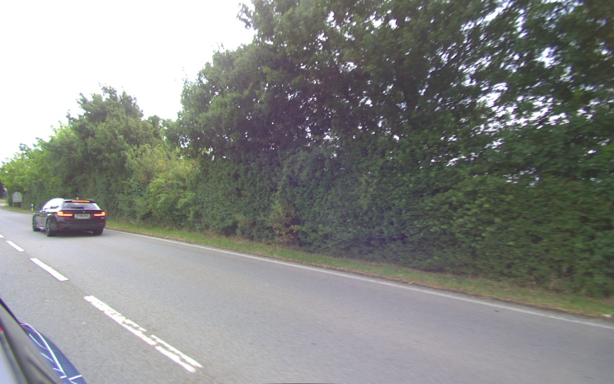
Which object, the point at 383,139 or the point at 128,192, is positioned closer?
the point at 383,139

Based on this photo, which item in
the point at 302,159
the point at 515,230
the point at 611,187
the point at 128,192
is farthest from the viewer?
the point at 128,192

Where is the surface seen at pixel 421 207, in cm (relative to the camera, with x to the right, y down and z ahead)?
(272, 37, 727)

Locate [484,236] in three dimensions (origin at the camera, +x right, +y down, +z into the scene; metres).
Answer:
(3.74, 0.91, 6.56)

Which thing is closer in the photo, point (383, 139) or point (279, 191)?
point (383, 139)

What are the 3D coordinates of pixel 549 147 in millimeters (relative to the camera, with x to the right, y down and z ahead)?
(4285, -737, 5536)

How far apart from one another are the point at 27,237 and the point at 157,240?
478cm

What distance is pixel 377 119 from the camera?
8.12m

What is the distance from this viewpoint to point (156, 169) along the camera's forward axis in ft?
54.2

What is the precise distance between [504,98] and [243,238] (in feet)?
28.7

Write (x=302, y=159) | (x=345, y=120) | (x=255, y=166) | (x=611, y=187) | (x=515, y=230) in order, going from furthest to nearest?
(x=255, y=166) > (x=302, y=159) > (x=345, y=120) > (x=515, y=230) > (x=611, y=187)

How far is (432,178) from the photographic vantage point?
7150 mm

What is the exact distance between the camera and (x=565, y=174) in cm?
547

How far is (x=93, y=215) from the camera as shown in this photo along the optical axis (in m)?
11.7

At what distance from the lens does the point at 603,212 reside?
526cm

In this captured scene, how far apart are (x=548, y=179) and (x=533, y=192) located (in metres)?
0.65

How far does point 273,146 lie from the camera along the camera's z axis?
1148 cm

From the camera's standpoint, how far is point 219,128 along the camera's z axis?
11.4 metres

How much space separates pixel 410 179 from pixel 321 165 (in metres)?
2.62

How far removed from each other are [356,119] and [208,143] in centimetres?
638

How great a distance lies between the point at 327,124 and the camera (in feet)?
31.4

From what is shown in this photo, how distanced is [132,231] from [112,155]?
18.4 ft

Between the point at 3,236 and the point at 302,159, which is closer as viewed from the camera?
the point at 302,159
